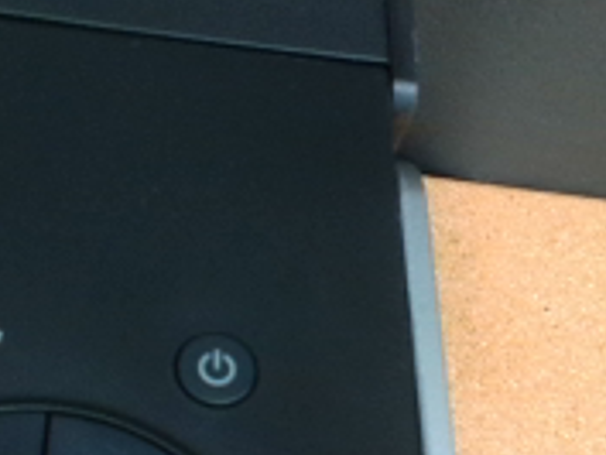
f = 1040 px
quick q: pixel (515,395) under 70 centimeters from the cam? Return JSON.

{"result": true}

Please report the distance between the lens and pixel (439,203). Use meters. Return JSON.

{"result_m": 0.570}

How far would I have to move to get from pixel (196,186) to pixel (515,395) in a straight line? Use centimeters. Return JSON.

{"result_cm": 37.7}

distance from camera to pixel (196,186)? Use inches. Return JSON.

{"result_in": 6.7}

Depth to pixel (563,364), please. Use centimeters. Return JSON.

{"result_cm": 53.1}

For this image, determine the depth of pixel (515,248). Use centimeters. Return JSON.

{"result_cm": 56.5}

